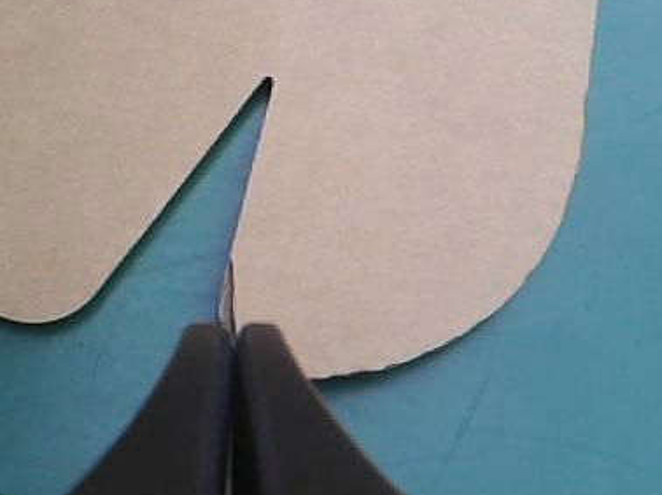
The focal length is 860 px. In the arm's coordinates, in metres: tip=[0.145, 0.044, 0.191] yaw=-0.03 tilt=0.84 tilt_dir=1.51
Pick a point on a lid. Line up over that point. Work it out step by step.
Lid: pixel (104, 9)
Spot straight below the gripper: (204, 485)
Gap right in the image ≈ -0.037 m
Gap up in the image ≈ 0.144 m
Image right, in the arm's axes = (cos(yaw), sin(yaw)) = (cos(-0.03), sin(-0.03)) = (1.000, -0.030)
Image up, in the arm's axes = (-sin(yaw), cos(yaw)) = (0.030, 1.000)
Move = gap right · image right + gap up · image up = -0.037 · (1.000, -0.030) + 0.144 · (0.030, 1.000) = (-0.033, 0.145) m
Target = tip + move = (0.145, 0.044) + (-0.033, 0.145) = (0.112, 0.189) m
Length of the move = √((-0.033)² + 0.145²) = 0.149 m
Lined up to begin with (within 0.02 m)? 0.149 ≥ 0.02, so no
